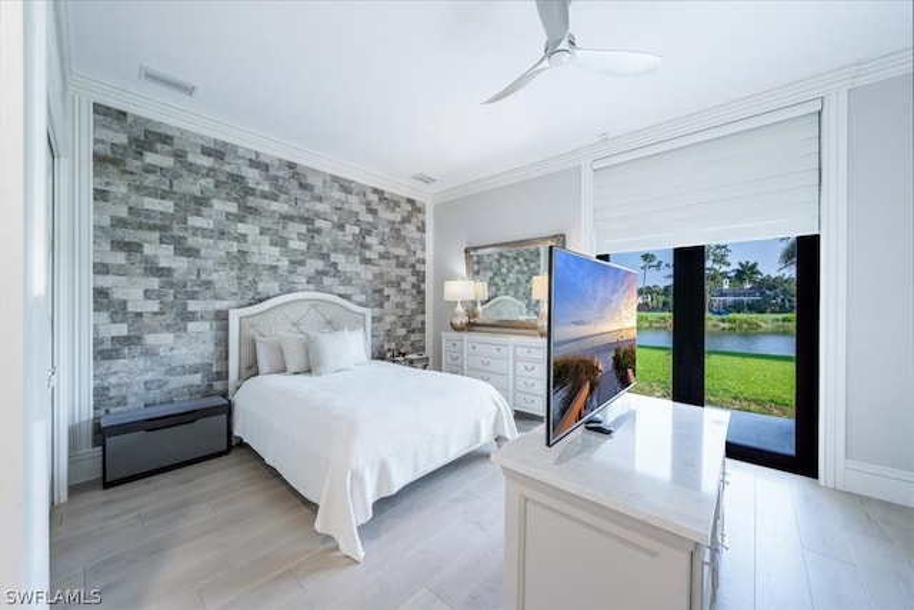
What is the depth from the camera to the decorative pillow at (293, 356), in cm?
308.0
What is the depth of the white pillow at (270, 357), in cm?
306.8
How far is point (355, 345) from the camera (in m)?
3.404
